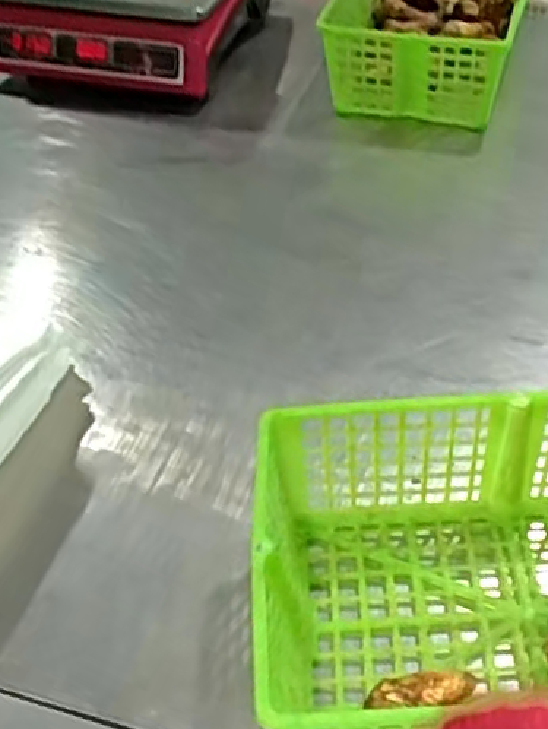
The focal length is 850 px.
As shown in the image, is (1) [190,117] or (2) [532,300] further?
(1) [190,117]

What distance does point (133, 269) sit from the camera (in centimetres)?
83.0

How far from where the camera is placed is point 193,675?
536 millimetres

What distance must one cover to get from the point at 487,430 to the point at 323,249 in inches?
12.64

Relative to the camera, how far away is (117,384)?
2.395 ft

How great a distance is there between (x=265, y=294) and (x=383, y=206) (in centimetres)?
16.0

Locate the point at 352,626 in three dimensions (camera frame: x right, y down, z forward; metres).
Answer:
(0.051, 0.171, 0.538)

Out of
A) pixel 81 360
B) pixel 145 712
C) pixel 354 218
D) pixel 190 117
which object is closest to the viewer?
pixel 145 712

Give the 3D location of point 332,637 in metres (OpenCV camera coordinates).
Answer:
(0.038, 0.178, 0.537)

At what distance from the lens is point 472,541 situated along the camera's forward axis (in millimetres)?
587

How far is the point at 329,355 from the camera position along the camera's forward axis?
0.742m

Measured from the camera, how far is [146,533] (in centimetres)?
62.5

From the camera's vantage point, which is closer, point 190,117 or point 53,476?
point 53,476

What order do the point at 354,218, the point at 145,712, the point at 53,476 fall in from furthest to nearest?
1. the point at 354,218
2. the point at 53,476
3. the point at 145,712

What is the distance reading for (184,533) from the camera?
621 mm

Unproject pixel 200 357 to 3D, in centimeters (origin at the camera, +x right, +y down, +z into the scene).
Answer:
(-6.2, -0.5, 74.6)

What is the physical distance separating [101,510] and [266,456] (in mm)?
175

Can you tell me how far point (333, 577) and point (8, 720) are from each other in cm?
22.6

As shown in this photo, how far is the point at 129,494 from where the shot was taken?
65.2 centimetres

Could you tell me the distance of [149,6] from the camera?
982mm

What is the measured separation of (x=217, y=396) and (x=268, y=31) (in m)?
0.629

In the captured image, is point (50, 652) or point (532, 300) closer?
point (50, 652)

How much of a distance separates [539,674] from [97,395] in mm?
418
